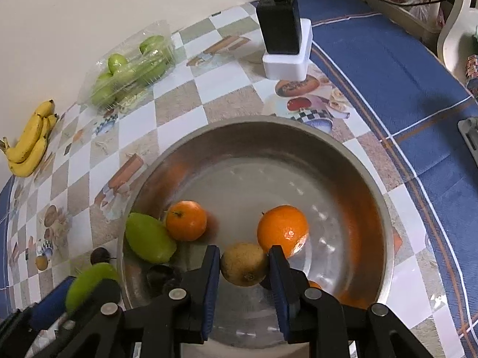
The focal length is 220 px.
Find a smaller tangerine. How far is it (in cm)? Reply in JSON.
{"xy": [186, 219], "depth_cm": 18.3}
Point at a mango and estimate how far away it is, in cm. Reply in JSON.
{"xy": [149, 237], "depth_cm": 17.7}
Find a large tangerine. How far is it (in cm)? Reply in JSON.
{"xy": [282, 230], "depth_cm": 15.0}
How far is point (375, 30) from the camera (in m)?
0.234
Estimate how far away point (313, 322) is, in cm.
6.8
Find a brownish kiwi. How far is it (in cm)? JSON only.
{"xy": [243, 264], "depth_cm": 11.2}
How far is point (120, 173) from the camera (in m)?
0.260
